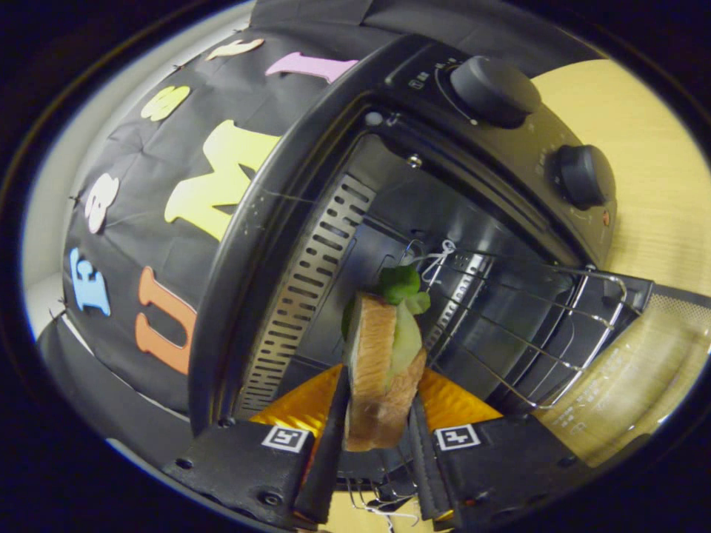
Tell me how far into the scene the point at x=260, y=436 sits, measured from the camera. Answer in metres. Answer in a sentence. The depth is 0.056 m.
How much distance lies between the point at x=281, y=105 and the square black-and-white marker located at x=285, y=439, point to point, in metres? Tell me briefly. About 0.740 m.
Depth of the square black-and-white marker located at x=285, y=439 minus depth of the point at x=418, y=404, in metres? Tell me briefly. Something like -0.031 m.
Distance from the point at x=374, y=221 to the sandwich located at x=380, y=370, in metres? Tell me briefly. Close to 0.186 m.
